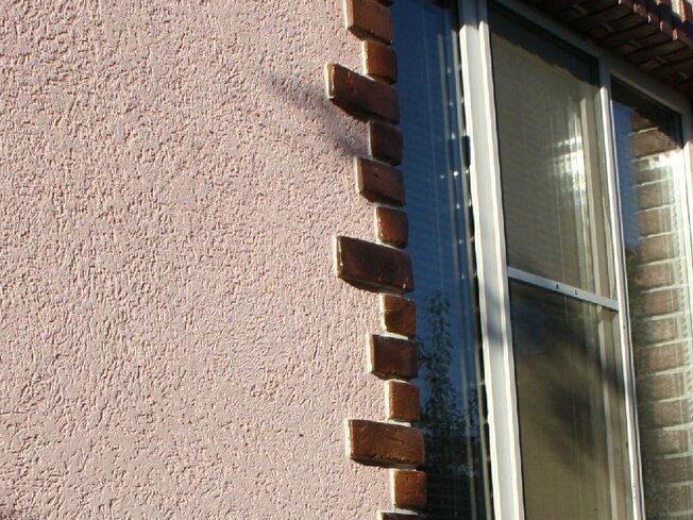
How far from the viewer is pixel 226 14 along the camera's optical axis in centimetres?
306

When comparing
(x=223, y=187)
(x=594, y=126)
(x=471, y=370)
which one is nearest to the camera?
(x=223, y=187)

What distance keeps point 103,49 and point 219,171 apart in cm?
34

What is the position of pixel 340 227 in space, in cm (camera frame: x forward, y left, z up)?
(318, 1, 7)

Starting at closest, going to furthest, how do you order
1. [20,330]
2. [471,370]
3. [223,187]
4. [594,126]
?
1. [20,330]
2. [223,187]
3. [471,370]
4. [594,126]

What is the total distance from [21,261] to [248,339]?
544 mm

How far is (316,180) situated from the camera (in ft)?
10.3

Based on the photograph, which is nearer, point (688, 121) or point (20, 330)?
point (20, 330)

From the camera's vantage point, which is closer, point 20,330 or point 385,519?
point 20,330

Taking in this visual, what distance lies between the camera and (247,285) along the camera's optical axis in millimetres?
2938

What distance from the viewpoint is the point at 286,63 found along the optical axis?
316 centimetres

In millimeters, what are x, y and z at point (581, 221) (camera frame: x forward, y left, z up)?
(4333, -690, 112)

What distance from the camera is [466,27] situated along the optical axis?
13.1ft

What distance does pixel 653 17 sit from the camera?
449cm

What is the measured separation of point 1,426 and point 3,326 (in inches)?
6.5

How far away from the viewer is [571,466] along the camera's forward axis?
397cm

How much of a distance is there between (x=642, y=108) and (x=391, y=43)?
1653mm

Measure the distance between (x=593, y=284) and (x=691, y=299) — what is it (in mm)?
613

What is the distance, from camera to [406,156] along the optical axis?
3.69 m

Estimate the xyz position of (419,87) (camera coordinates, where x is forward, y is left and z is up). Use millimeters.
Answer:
(3778, -185, 438)

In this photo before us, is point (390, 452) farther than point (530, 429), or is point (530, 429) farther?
point (530, 429)

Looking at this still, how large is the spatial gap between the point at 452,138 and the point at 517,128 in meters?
0.34

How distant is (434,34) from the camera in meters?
3.90
